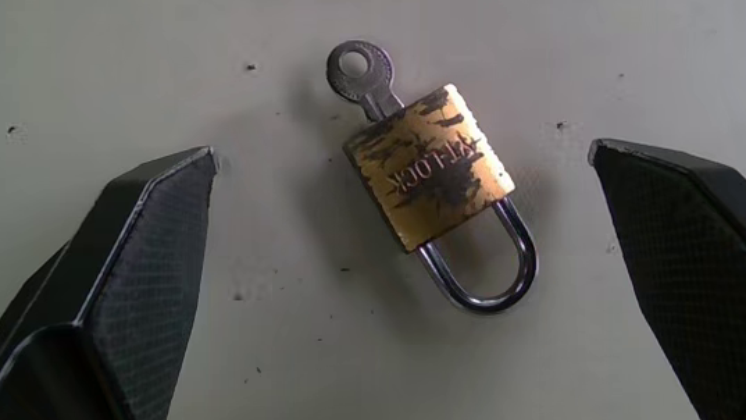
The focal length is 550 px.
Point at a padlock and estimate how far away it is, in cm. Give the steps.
Position in the image: (427, 164)
Edges: (352, 40), (512, 304)
Size in the image = √((512 - 352)² + (304 - 40)²) = 309 px
Actual size ≈ 6.0 cm
Distance = focal length × actual size / size in the image = 550 × 6.0 / 309 = 10.7 cm
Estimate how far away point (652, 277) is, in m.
0.083
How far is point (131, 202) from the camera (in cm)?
7.3
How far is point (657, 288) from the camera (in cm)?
8.2
